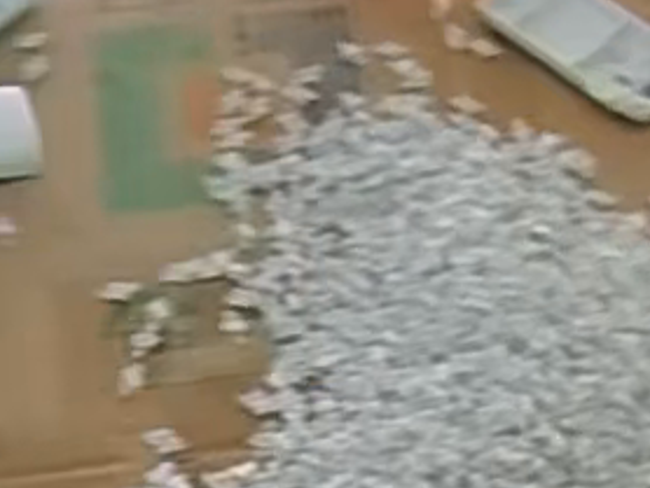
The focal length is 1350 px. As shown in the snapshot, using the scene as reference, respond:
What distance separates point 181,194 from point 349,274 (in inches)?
3.12

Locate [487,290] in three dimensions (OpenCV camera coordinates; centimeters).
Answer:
(5.9, 1.7, 48.8)

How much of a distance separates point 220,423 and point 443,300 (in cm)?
9.3

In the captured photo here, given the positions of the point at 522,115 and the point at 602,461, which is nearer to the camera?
the point at 602,461

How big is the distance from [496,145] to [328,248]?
0.282ft

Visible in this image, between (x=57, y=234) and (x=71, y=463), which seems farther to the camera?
(x=57, y=234)

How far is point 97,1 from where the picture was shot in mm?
608

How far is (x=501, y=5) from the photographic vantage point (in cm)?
59.5

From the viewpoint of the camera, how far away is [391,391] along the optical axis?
0.484m

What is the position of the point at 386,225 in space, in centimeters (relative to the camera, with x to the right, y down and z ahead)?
(2.4, -0.7, 52.1)

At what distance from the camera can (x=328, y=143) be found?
55.5 centimetres

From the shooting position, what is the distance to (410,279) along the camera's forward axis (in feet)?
1.657

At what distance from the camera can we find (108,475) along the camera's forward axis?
482 millimetres

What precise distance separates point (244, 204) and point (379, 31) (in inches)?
4.32

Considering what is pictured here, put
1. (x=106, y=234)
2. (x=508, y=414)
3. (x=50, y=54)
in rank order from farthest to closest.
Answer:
(x=50, y=54) > (x=106, y=234) > (x=508, y=414)

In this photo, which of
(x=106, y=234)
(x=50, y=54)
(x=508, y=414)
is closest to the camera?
(x=508, y=414)

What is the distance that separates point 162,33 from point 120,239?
112mm

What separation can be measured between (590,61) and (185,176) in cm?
18.2

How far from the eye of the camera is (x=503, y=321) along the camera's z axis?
482mm

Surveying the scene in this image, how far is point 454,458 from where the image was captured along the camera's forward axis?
1.509ft

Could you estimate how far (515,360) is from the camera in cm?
47.1

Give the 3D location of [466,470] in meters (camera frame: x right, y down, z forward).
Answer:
(0.048, 0.077, 0.458)

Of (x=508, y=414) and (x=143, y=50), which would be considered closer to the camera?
(x=508, y=414)
